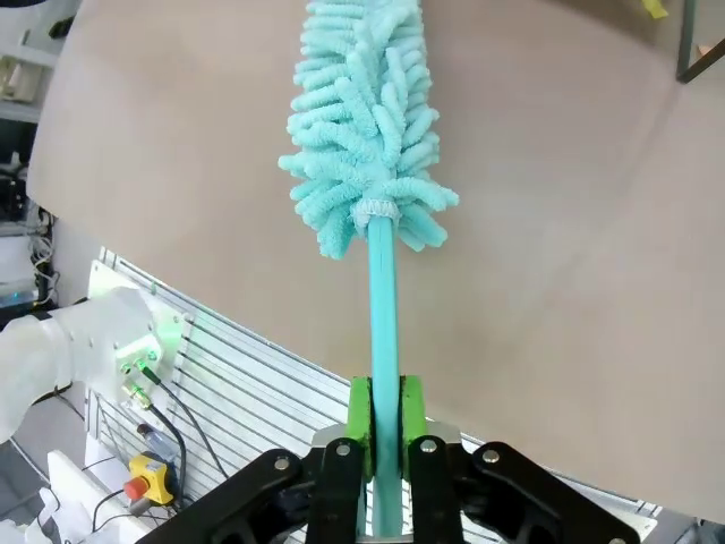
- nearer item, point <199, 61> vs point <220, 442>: Point <199, 61>.
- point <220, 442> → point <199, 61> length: 56.1 cm.
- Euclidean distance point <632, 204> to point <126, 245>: 56.0 cm.
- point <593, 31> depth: 26.4 cm.
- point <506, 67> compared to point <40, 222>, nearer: Point <506, 67>.
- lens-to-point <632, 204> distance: 27.9 cm.
